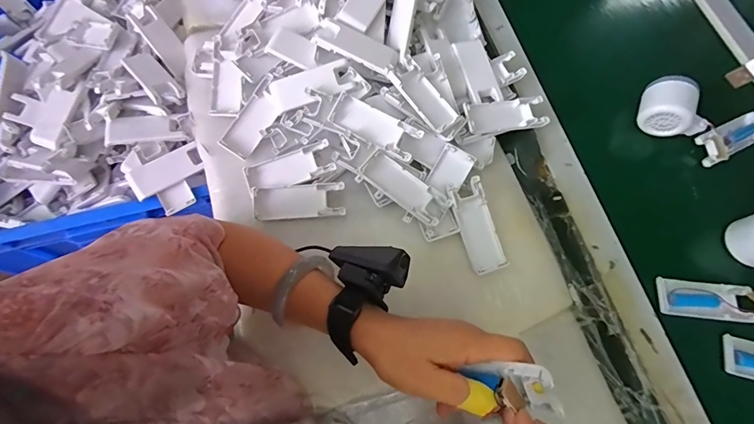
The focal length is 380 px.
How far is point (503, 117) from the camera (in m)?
0.464
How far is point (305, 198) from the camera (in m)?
0.438
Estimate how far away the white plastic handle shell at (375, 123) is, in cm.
44.1
